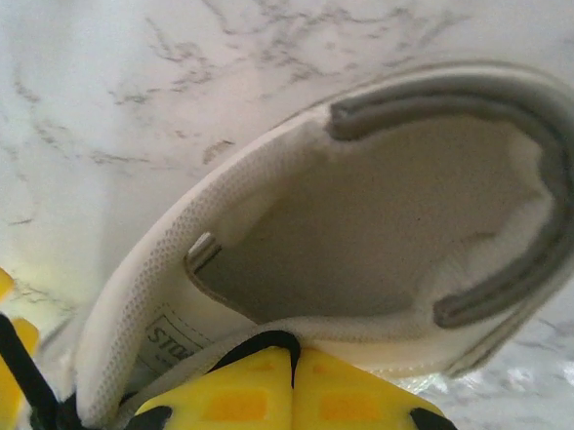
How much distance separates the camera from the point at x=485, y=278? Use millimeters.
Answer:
116 mm
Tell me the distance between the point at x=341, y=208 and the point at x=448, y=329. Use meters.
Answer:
0.051 m
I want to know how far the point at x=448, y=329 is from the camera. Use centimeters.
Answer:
11.9 cm
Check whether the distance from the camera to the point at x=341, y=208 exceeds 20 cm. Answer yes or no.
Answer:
no
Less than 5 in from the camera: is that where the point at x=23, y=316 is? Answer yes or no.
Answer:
no
